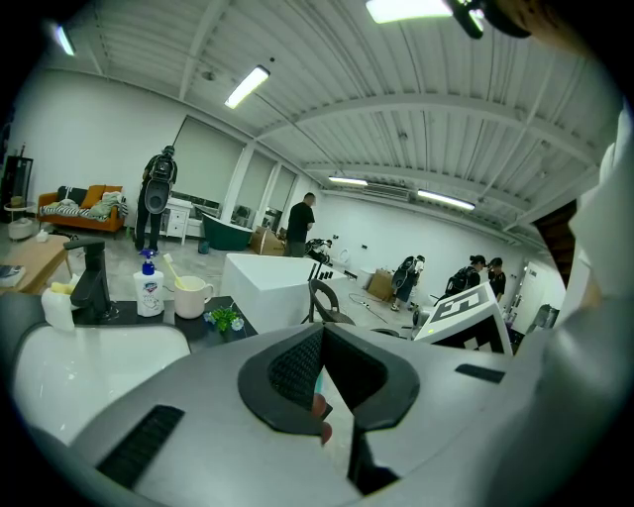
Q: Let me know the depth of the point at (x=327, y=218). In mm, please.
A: 4866mm
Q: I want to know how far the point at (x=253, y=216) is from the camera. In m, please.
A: 3.825m
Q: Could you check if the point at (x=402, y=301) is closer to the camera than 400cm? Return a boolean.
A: true
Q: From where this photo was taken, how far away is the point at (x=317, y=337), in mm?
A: 94mm
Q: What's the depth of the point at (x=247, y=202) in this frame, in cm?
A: 355.2cm
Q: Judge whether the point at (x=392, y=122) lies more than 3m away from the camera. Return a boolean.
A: false
